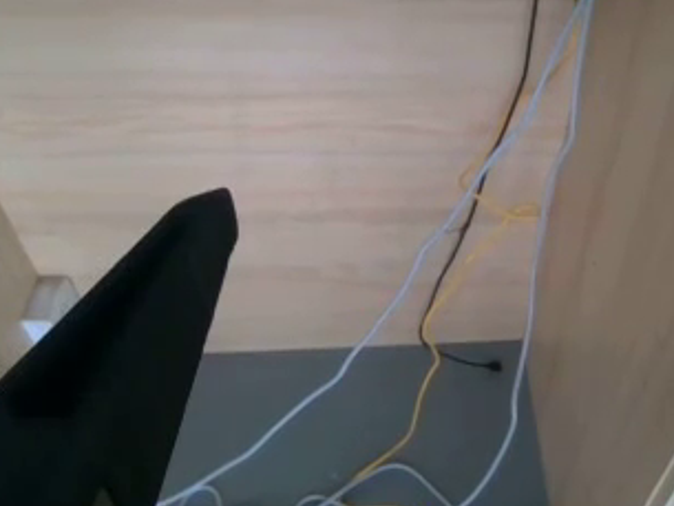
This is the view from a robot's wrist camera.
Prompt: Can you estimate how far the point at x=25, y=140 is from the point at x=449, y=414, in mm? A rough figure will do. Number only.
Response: 658

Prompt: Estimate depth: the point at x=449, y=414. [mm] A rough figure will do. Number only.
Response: 1075

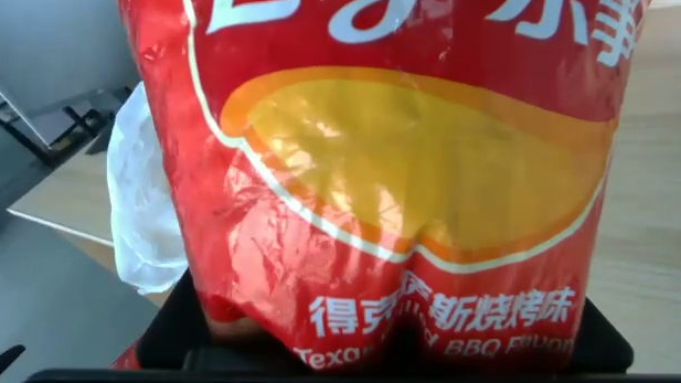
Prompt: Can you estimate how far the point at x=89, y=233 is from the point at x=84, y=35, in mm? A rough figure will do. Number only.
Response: 432

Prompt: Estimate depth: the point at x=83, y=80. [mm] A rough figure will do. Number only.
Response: 810

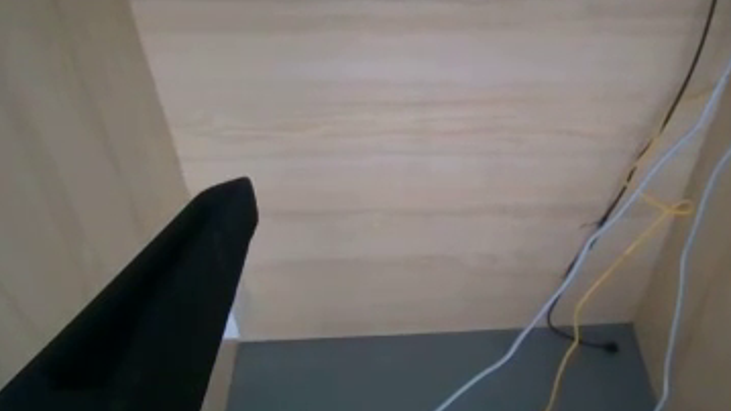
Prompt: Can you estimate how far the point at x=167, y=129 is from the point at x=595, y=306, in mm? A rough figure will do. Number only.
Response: 715

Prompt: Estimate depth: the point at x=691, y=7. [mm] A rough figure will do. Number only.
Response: 710

